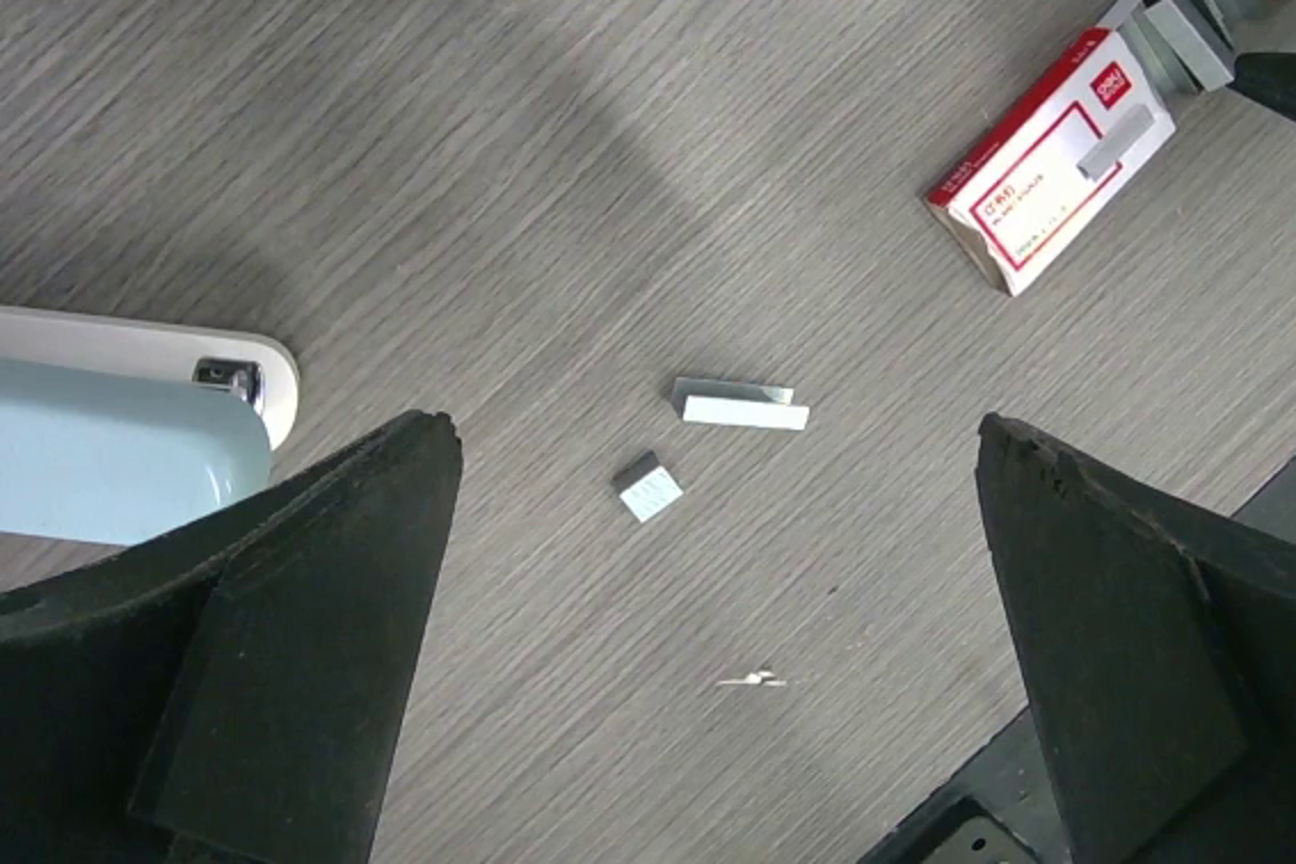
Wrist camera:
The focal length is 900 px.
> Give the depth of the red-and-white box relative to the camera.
24.7cm
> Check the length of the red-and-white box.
6.8cm
